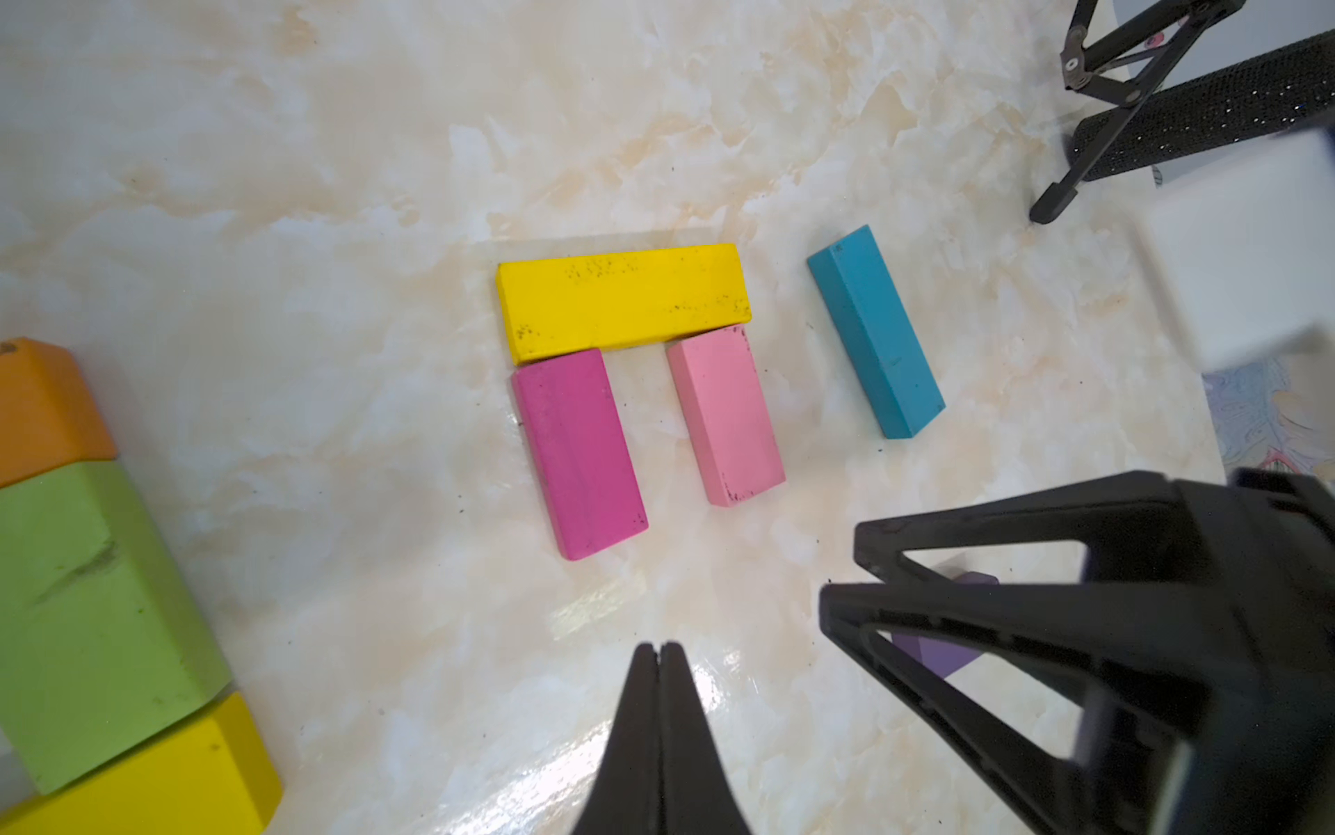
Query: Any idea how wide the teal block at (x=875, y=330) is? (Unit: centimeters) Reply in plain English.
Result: About 3.1 cm across.
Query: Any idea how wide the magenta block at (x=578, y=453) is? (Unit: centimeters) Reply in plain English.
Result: About 3.0 cm across.
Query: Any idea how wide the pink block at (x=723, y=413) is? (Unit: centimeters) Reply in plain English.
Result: About 3.1 cm across.
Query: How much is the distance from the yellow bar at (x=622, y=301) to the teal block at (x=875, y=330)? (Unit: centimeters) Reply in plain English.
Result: 11.7 cm or so.
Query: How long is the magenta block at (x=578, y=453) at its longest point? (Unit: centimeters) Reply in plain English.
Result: I make the magenta block at (x=578, y=453) about 5.9 cm.
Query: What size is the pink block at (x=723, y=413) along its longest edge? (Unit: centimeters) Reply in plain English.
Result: I make the pink block at (x=723, y=413) about 5.9 cm.
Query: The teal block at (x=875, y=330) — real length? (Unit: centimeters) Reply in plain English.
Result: It's 8.8 cm long.
